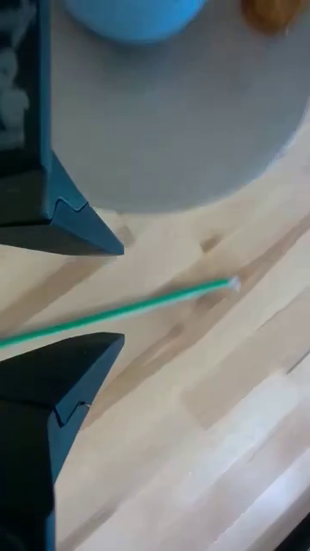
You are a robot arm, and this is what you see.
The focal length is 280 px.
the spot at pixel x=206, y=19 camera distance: 25.9 centimeters
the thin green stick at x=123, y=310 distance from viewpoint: 23.9 centimeters
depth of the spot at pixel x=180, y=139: 25.2 centimeters
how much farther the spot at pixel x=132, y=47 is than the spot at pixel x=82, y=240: 17.0 centimeters
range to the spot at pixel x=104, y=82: 23.7 centimeters
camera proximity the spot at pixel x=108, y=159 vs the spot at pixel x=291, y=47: the spot at pixel x=108, y=159
